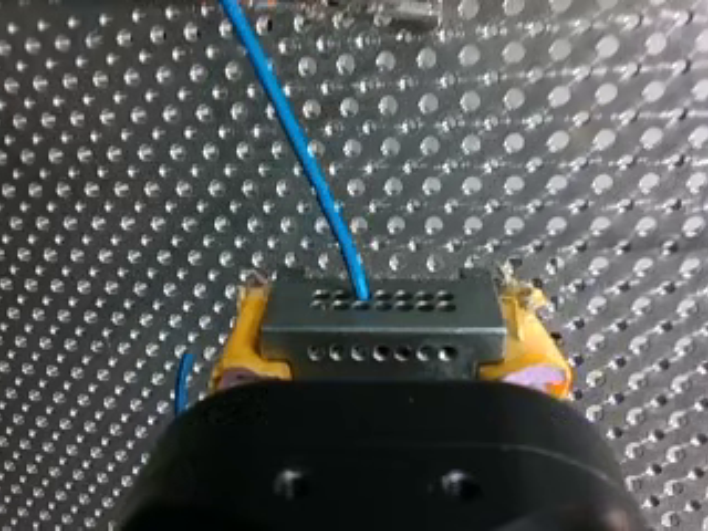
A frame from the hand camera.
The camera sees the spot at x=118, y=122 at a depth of 37.8 centimeters.
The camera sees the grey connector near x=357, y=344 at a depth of 11.6 centimeters.
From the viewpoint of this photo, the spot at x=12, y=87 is 39.4 centimeters away.
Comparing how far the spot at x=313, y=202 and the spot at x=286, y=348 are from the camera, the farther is the spot at x=313, y=202.
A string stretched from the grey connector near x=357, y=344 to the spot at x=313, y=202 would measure 24.4 centimeters.
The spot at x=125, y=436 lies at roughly 44.2 centimeters from the camera.
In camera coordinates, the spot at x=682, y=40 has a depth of 28.3 centimeters.
